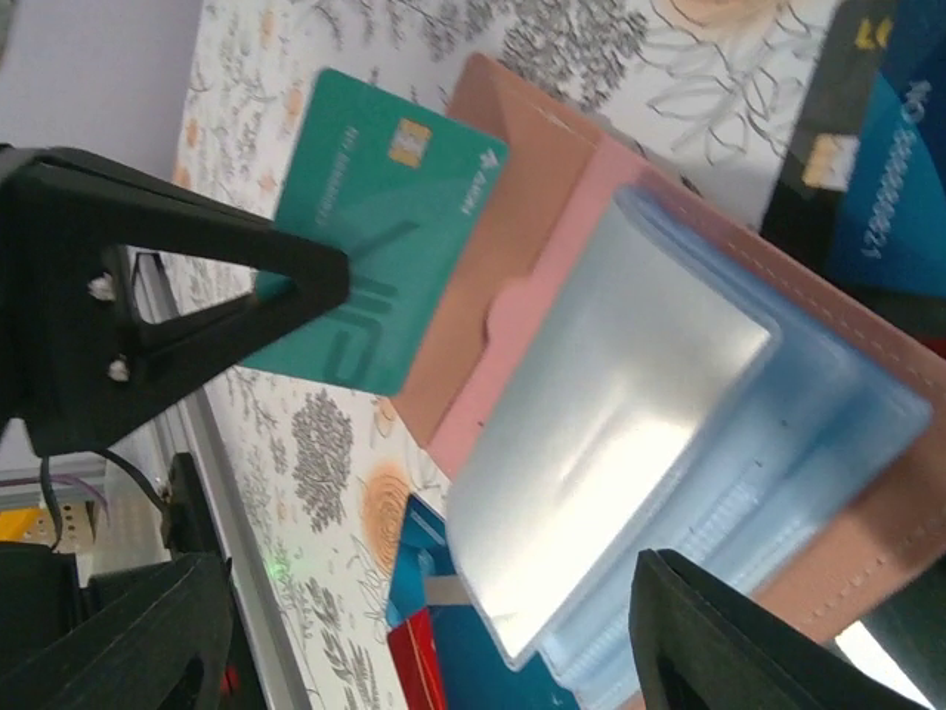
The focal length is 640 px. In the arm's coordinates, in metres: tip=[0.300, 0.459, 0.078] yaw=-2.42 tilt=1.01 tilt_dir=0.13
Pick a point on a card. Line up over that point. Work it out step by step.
Card: at (392, 176)
Spot straight below the gripper: (599, 549)
Gap right in the image ≈ -0.064 m
Gap up in the image ≈ 0.087 m
Image right, in the arm's axes = (cos(yaw), sin(yaw)) = (cos(-2.42), sin(-2.42)) = (-0.751, -0.661)
Image up, in the arm's axes = (-sin(yaw), cos(yaw)) = (0.661, -0.751)
Move = gap right × image right + gap up × image up = -0.064 × (-0.751, -0.661) + 0.087 × (0.661, -0.751) = (0.106, -0.023) m
New position = tip + move = (0.300, 0.459) + (0.106, -0.023) = (0.406, 0.436) m
Distance to move = √(0.106² + (-0.023)²) = 0.108 m
Lined up before the move (within 0.02 m)? 0.108 ≥ 0.02, so no
